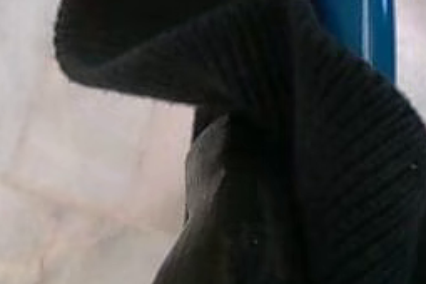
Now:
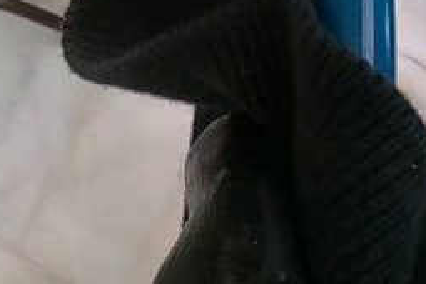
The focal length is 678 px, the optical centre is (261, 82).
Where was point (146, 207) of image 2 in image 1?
[131, 119]
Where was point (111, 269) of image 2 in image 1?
[106, 185]
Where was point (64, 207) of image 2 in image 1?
[49, 133]
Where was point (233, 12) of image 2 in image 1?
on the gripper
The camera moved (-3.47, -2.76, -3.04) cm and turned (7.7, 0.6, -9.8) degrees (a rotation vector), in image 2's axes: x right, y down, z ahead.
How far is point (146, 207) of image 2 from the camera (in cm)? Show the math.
Match in image 1: (131, 119)
Lens distortion: small
Corrected for the turn = (131, 119) rotated by (-7.7, -0.6, 9.8) degrees = (109, 187)
Disparity in x = 109 - 146 = -37 px
Pixels from centre = 109 - 261 = -152 px
Depth = (focal length * move right - pixels from centre * move ahead) / disparity = (678 * (-3.47) - (-152) * (-3.04)) / (-37) = (-2352.66 - 462.08) / (-37) = -2814.74 / (-37) = 76.1 cm
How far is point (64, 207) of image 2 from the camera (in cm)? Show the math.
Match in image 1: (49, 133)
Lens distortion: small
Corrected for the turn = (49, 133) rotated by (-7.7, -0.6, 9.8) degrees = (24, 187)
Disparity in x = 24 - 64 = -40 px
Pixels from centre = 24 - 261 = -237 px
Depth = (focal length * move right - pixels from centre * move ahead) / disparity = (678 * (-3.47) - (-237) * (-3.04)) / (-40) = (-2352.66 - 720.48) / (-40) = -3073.14 / (-40) = 76.8 cm
